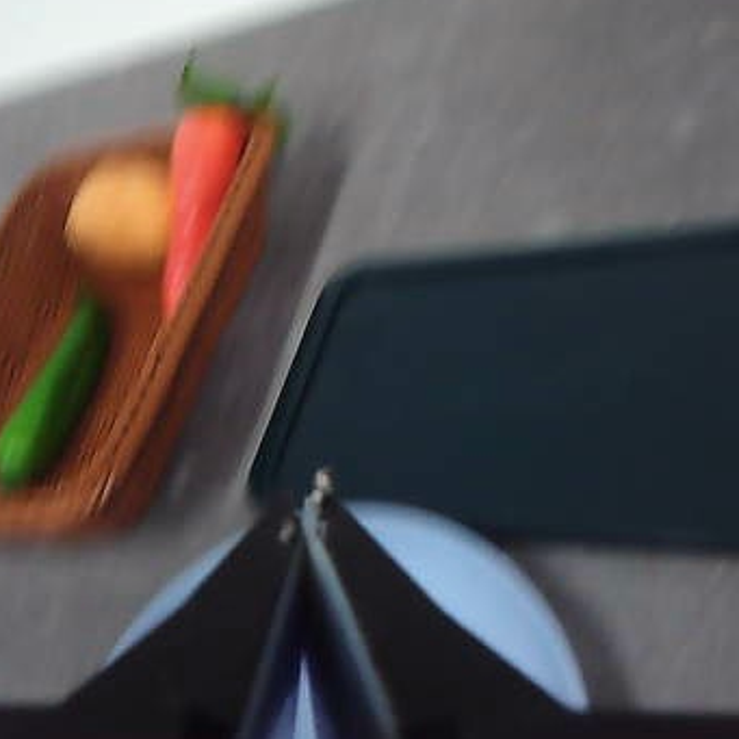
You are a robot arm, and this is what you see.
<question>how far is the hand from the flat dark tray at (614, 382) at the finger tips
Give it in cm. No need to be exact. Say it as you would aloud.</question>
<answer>thirty centimetres</answer>
